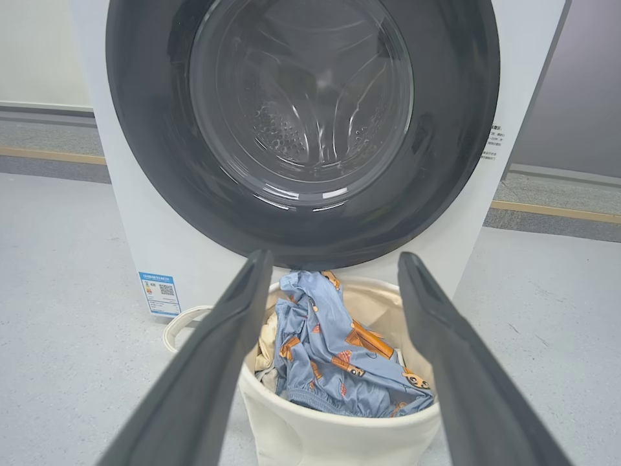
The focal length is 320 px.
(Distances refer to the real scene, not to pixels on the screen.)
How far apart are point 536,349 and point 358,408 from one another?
0.536 meters

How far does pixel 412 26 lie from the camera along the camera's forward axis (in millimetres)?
344

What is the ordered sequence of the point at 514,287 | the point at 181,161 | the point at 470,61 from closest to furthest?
the point at 470,61
the point at 181,161
the point at 514,287

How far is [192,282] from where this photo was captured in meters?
0.654

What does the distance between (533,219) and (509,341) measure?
666 millimetres

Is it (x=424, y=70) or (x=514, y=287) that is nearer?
(x=424, y=70)

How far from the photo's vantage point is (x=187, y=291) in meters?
0.670

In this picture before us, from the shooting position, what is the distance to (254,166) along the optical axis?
1.667 ft

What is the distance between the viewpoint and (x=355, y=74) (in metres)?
0.411

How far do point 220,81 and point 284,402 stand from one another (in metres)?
0.424

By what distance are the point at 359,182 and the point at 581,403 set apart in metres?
0.644

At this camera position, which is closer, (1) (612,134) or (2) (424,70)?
(2) (424,70)

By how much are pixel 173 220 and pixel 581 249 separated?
1.305 meters

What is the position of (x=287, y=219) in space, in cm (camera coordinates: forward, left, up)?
(50.4, 3.5, 2.1)

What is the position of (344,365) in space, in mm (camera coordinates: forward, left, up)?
(440, -47, -183)

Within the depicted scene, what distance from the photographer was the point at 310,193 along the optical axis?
512 millimetres

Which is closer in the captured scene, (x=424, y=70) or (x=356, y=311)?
(x=424, y=70)

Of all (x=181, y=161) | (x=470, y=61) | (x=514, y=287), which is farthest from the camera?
(x=514, y=287)

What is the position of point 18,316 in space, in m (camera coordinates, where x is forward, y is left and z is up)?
(0.767, 0.661, -0.190)

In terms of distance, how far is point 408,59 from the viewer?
368 mm

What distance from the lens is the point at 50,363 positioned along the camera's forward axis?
2.188 ft

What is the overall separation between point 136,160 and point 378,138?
0.346 metres

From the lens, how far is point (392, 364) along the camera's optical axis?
1.460ft
